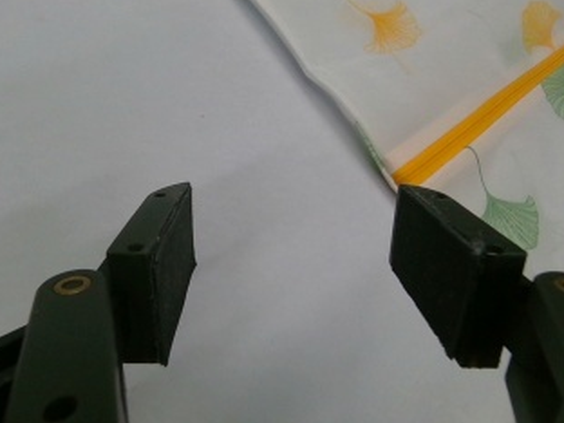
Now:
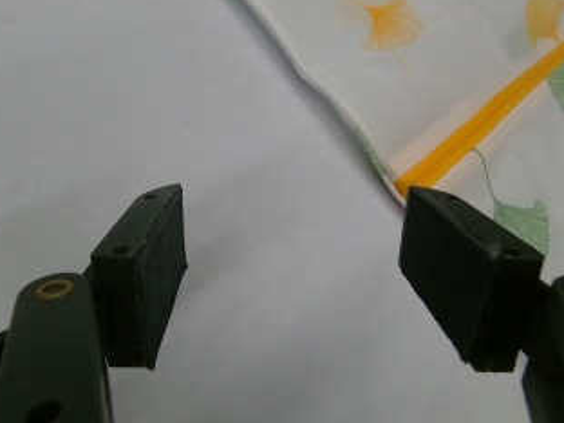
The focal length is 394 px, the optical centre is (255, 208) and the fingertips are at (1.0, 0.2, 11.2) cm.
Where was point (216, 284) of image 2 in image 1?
[221, 280]
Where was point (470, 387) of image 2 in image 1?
[458, 383]
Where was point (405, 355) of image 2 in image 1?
[398, 347]
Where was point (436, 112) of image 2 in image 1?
[433, 112]
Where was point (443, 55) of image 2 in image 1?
[441, 59]
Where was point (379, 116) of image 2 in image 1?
[379, 114]
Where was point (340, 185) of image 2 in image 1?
[341, 176]
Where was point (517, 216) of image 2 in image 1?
[509, 210]
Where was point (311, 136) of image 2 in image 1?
[315, 131]
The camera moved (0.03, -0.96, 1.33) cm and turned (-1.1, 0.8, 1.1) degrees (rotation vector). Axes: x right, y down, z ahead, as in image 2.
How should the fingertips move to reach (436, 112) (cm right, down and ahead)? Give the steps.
Same point in image 1: (433, 112)
Lens distortion: small
Corrected for the turn = (433, 112) rotated by (1.1, -0.8, -1.1) degrees = (425, 101)
Parallax in x = 425 - 436 = -11 px
Pixels from centre = 425 - 255 = 170 px
Depth = (focal length · move right - pixels from centre · move ahead) / parallax = (394 · 0.03 - 170 · 1.33) / (-11) = (11.82 - 226.1) / (-11) = -214.28 / (-11) = 19.5 cm
Right of the camera = (x - centre x) · depth / focal length = (436 - 255) · 19.5 / 394 = 9.0 cm
Down from the camera = (y - centre y) · depth / focal length = (112 - 208) · 19.5 / 394 = -4.8 cm
From the fingertips = (right, down, depth) - fingertips = (9.0, -4.8, 19.5) - (1.0, 0.2, 11.2) = (8.0, -5.0, 8.3) cm
Would closing now pinch that exact spot? no
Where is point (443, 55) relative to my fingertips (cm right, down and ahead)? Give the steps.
Same point in image 1: (441, 59)
Lens distortion: small
Corrected for the turn = (441, 59) rotated by (1.1, -0.8, -1.1) degrees = (433, 48)
Parallax in x = 433 - 443 = -10 px
Pixels from centre = 433 - 255 = 178 px
Depth = (focal length · move right - pixels from centre · move ahead) / parallax = (394 · 0.03 - 178 · 1.33) / (-10) = (11.82 - 236.74) / (-10) = -224.92 / (-10) = 22.5 cm
Right of the camera ≈ 10.9 cm
Down from the camera ≈ -8.8 cm
From the fingertips = (right, down, depth) - fingertips = (10.9, -8.8, 22.5) - (1.0, 0.2, 11.2) = (9.9, -9.0, 11.3) cm
Would closing now pinch that exact spot? no
